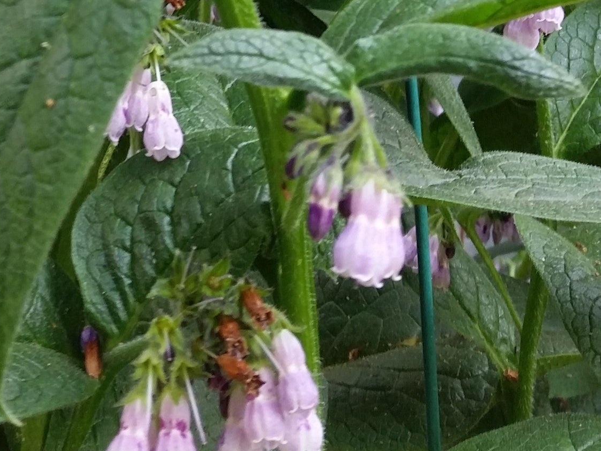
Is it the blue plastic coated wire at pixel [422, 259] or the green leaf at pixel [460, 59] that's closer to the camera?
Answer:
the green leaf
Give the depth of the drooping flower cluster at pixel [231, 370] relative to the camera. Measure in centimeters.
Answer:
31.8 centimeters
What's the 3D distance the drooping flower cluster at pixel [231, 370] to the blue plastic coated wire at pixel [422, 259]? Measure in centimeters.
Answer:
12.0 centimeters
